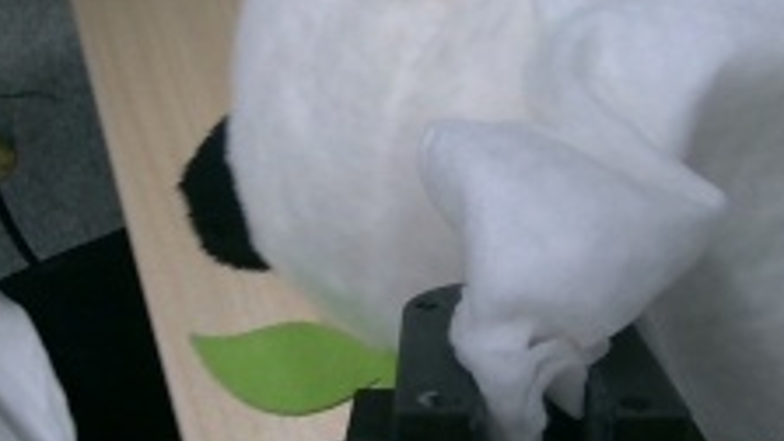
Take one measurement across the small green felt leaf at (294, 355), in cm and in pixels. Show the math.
Real span: about 2.5 cm
Opposite edges: (294, 323), (294, 414)
Span in pixels = 414 - 323 = 91 px
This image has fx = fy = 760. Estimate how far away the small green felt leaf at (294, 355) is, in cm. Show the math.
Depth = focal length * real span / span in pixels = 760 * 2.5 / 91 = 20.9 cm
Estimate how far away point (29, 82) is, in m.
1.26
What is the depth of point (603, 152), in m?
0.08
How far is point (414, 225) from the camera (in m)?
0.10
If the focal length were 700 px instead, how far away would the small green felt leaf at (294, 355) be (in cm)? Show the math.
Depth = focal length * real span / span in pixels = 700 * 2.5 / 91 = 19.2 cm
